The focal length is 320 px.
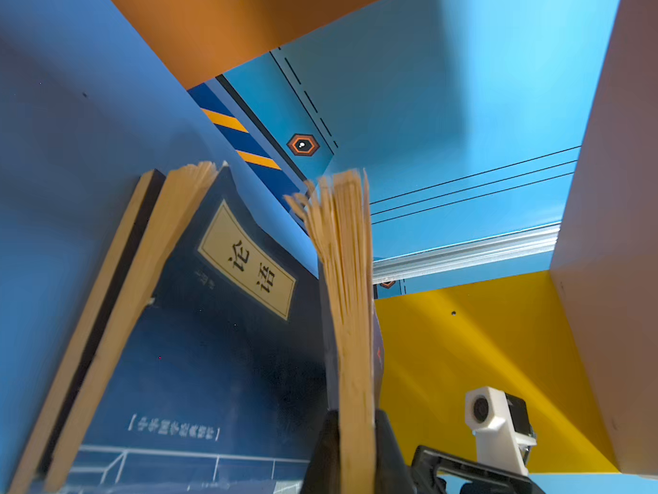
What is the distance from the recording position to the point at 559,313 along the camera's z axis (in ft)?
1.16

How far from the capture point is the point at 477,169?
52.9cm

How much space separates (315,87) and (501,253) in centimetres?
58.4

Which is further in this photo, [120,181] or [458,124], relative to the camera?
[458,124]

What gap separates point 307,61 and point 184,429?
1.154ft

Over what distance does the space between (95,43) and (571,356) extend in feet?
1.51

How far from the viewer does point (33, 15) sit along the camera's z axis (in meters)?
0.14

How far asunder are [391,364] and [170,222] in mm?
340

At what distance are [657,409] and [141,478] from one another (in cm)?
30.0

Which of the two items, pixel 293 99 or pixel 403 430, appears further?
pixel 293 99

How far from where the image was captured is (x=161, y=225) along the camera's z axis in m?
0.16

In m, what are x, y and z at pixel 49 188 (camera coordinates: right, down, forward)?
(-0.111, -0.022, 0.138)

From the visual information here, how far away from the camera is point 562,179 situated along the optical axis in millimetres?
553

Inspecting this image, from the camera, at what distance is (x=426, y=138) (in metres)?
0.47

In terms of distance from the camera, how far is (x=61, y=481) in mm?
108

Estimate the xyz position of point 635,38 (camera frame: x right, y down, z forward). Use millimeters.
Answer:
(158, -100, 151)

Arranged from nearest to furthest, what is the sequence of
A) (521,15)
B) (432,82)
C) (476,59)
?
(521,15) → (476,59) → (432,82)

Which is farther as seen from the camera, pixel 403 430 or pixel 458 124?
pixel 458 124

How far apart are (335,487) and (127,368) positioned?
0.316ft

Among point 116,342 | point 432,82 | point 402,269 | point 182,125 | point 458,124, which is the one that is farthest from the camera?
point 402,269

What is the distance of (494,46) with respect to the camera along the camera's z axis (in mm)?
346

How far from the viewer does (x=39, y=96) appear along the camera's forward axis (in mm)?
141

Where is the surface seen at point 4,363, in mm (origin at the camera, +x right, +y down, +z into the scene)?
(-108, 36, 117)
